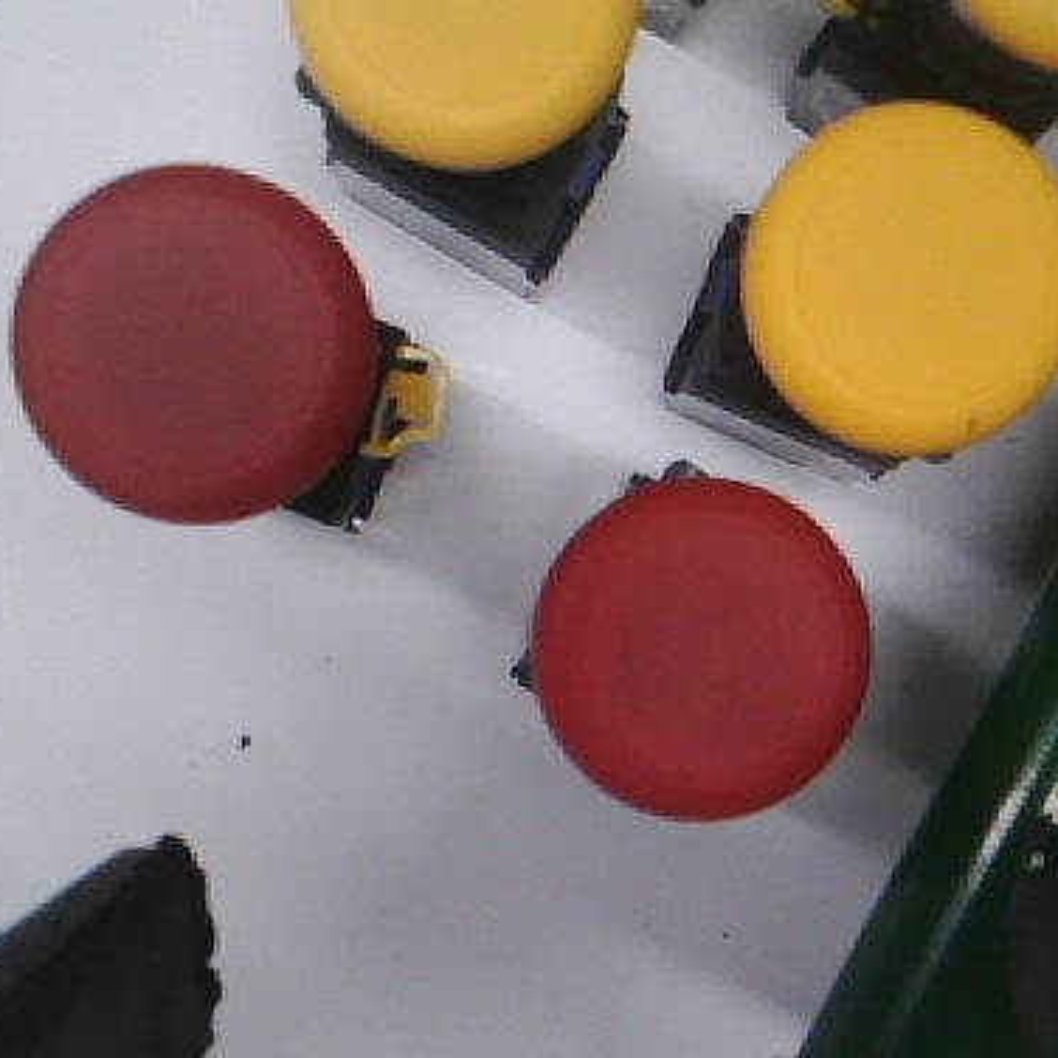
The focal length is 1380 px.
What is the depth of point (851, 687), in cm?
15.4
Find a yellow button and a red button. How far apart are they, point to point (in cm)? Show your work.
Yellow button: pixel (471, 85), depth ≈ 14.8 cm
Red button: pixel (195, 350), depth ≈ 14.7 cm
Offset across the image ≈ 4.1 cm
Depth offset = 14.8 - 14.7 = 0.1 cm
Distance = √(offset across the image² + depth offset²) = √(4.1² + 0.1²) = 4.1 cm
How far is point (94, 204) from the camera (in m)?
0.148
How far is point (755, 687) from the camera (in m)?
0.152
